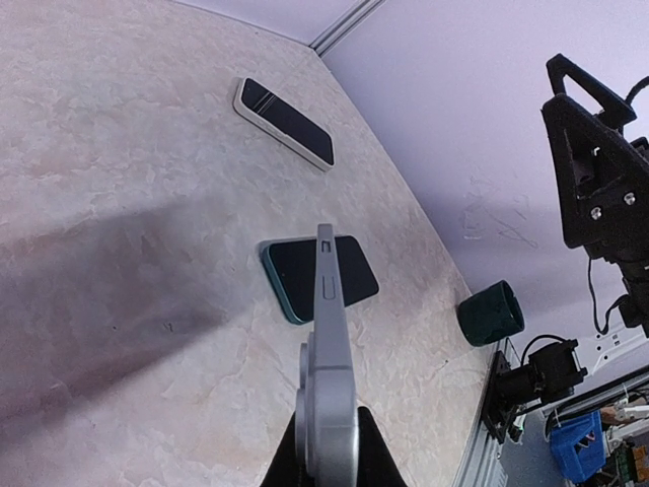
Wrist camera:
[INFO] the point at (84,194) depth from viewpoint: 19.7 centimeters.
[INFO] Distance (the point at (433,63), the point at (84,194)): 68.0 centimeters.
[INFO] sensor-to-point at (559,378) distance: 42.2 centimeters.
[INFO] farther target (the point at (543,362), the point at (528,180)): The point at (528,180).
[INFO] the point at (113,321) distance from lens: 17.7 centimeters.
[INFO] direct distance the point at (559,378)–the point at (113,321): 54.6 centimeters.
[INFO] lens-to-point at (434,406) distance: 36.9 centimeters.
